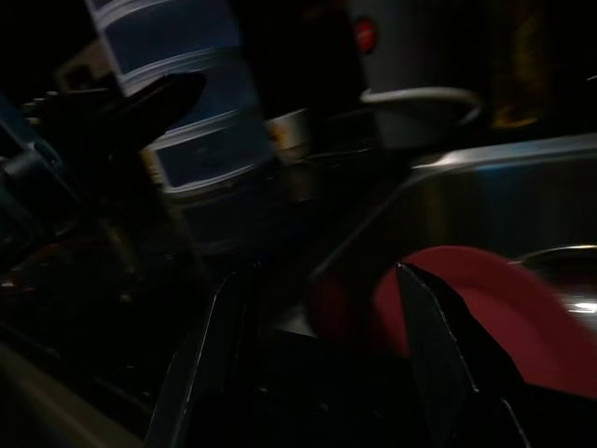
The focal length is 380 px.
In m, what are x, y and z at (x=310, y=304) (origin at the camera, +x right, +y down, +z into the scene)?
(0.008, 0.074, 0.307)

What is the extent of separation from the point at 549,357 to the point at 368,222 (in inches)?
8.23

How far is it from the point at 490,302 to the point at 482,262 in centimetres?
3.1

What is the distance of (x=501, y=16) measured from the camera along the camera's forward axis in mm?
414

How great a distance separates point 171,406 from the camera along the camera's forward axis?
2.53 inches

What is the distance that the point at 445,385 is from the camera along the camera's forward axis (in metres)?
0.08

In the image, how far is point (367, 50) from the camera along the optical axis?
0.49 meters

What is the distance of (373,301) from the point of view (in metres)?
0.37

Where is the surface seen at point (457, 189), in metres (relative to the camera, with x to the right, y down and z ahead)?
(0.194, -0.030, 0.463)

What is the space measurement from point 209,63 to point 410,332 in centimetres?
62.6

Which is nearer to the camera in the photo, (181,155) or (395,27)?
(395,27)

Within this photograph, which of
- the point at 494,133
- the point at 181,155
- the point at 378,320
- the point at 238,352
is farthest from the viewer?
the point at 181,155

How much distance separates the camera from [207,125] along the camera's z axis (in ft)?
2.10

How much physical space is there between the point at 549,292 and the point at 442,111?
0.989 feet

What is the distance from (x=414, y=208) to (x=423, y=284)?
0.39 metres

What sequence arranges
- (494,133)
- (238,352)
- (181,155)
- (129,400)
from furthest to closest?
(181,155) → (494,133) → (129,400) → (238,352)

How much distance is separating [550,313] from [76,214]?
0.30 m

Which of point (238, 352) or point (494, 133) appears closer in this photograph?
point (238, 352)

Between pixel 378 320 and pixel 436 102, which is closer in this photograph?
pixel 378 320

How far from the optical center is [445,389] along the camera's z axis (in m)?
0.07

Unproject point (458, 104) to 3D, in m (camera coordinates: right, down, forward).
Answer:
(0.195, -0.136, 0.463)

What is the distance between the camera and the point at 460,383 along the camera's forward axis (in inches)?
2.75

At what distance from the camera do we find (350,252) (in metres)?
0.37
